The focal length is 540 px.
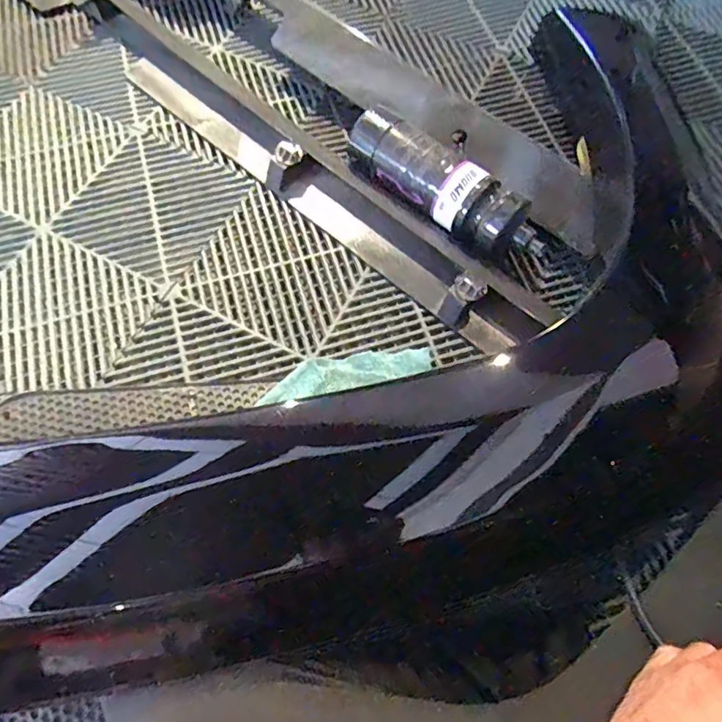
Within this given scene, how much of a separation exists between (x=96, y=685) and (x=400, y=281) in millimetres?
475

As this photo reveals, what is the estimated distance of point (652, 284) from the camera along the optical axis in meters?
0.57

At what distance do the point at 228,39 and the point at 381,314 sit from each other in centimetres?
52.7

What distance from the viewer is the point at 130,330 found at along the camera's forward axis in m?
0.62

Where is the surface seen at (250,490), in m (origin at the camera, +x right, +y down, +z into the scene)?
(-0.090, 0.105, 0.439)

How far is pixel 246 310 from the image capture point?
0.63m

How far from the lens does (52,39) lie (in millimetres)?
806

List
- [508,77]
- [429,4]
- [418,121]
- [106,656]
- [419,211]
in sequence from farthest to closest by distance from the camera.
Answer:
[429,4], [508,77], [418,121], [419,211], [106,656]

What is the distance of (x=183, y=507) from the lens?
0.41 m

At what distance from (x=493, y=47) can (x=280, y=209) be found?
0.43 m

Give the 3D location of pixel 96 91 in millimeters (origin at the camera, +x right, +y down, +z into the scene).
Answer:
(-376, -384, 766)

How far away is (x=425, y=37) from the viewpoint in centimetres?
83.7

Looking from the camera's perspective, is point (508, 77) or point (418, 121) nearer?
point (418, 121)

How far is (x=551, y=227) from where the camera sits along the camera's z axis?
25.90 inches

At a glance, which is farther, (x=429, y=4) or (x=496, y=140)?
(x=429, y=4)

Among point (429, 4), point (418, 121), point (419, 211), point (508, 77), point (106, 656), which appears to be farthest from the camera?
point (429, 4)

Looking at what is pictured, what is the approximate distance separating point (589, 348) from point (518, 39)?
52.5cm

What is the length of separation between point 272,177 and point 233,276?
0.14m

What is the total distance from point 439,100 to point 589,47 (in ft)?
0.63

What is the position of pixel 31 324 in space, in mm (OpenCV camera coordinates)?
(-378, -42, 618)

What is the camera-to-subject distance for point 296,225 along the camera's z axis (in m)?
0.68

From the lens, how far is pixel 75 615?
0.35 metres

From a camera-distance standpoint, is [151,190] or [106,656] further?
[151,190]
